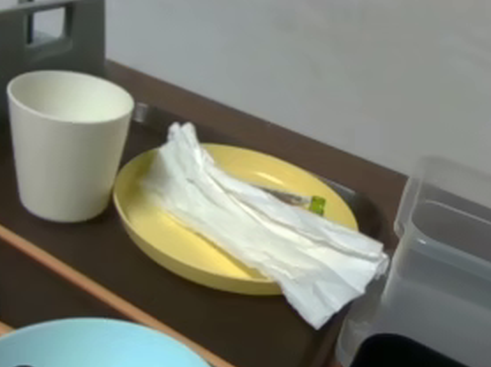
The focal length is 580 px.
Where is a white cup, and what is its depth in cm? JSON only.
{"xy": [82, 140], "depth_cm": 35.0}
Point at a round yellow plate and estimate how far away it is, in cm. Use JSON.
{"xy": [175, 247], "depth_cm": 39.8}
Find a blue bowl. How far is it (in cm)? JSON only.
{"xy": [112, 366], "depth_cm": 26.7}
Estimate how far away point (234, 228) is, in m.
0.405
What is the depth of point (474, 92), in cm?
57.4
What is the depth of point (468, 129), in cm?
59.1
